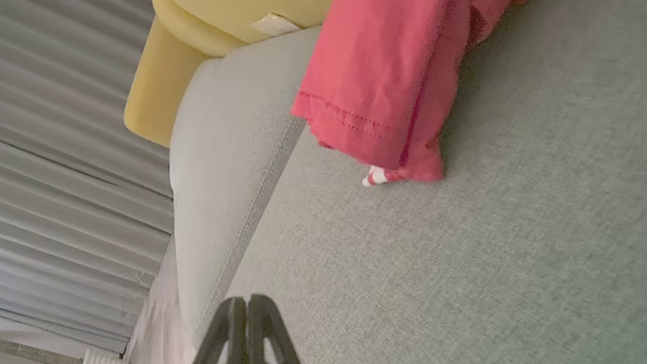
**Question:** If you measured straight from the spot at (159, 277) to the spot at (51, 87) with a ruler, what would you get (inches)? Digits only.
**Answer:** 67.1

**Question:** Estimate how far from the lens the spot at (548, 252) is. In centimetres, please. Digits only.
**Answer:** 16.7

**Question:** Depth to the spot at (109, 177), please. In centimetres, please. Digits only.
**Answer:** 366.4

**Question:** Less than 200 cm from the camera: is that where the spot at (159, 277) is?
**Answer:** Nope.

